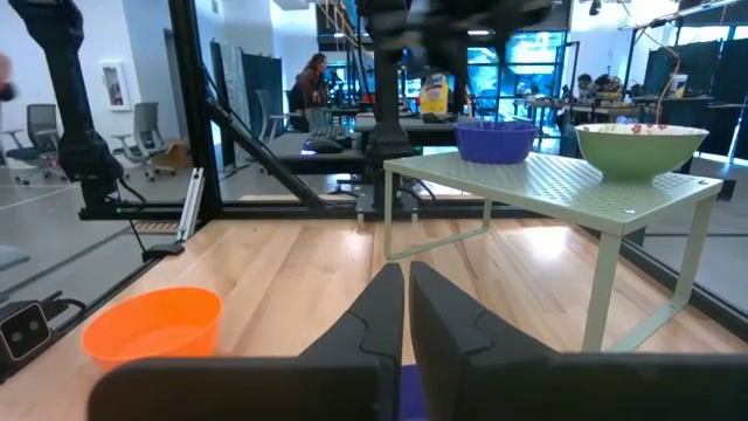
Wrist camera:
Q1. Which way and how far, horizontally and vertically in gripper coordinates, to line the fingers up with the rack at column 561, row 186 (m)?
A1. It's 0.184 metres to the right and 0.055 metres down.

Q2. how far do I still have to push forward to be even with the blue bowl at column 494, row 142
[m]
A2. The blue bowl at column 494, row 142: 0.415 metres.

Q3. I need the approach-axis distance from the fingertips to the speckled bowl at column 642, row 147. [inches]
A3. 10.7 inches.

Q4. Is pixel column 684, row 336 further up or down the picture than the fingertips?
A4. Pixel column 684, row 336 is further down in the picture.

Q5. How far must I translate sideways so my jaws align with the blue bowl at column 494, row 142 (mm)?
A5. It comes to 155 millimetres to the right.

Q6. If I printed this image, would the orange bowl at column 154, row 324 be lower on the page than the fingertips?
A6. Yes.

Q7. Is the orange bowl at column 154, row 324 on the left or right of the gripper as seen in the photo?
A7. left

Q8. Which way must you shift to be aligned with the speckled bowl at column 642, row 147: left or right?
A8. The speckled bowl at column 642, row 147? right.

